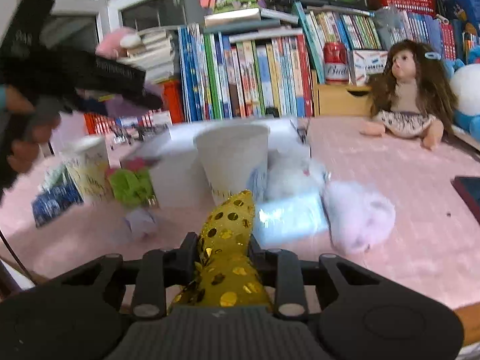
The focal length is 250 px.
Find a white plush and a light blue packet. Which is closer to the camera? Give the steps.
White plush: pixel (293, 172), depth: about 25.1 cm
Light blue packet: pixel (293, 216), depth: about 21.3 cm
Depths: 21.3 < 25.1
Closer to the camera: light blue packet
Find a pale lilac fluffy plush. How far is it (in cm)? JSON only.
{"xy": [361, 216], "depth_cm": 17.7}
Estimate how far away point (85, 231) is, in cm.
27.9
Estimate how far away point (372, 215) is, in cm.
17.9
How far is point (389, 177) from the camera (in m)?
0.289
